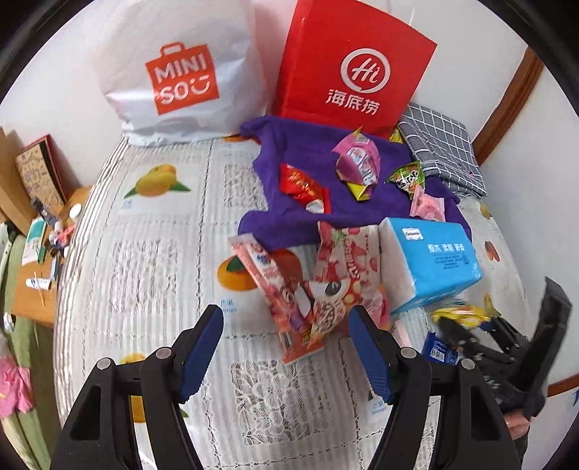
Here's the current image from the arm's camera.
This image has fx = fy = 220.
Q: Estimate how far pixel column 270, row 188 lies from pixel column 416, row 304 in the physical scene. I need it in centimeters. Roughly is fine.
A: 20 cm
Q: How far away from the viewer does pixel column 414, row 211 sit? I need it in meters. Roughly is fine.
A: 0.30 m
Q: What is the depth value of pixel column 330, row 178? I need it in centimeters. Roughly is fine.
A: 30 cm
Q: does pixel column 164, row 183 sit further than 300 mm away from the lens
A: no
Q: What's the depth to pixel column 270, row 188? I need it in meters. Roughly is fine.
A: 0.23 m
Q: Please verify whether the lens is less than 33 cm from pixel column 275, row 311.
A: yes
